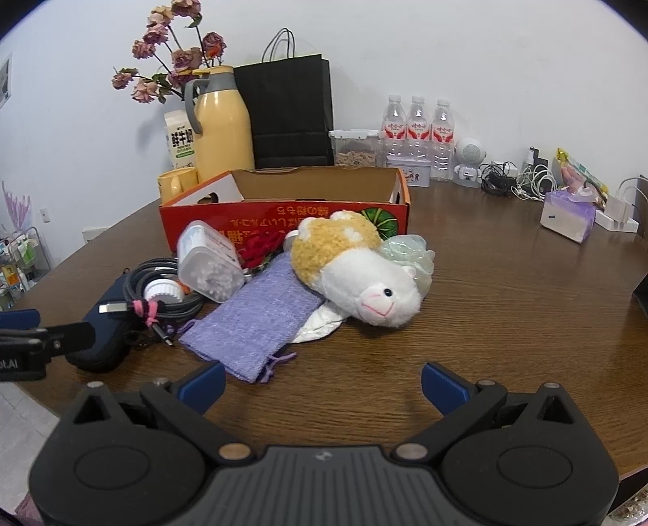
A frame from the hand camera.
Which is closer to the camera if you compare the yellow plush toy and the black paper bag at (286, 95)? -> the yellow plush toy
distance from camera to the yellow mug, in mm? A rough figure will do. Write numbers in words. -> five hundred fifty-three millimetres
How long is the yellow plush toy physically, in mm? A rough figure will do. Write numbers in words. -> one hundred seventeen millimetres
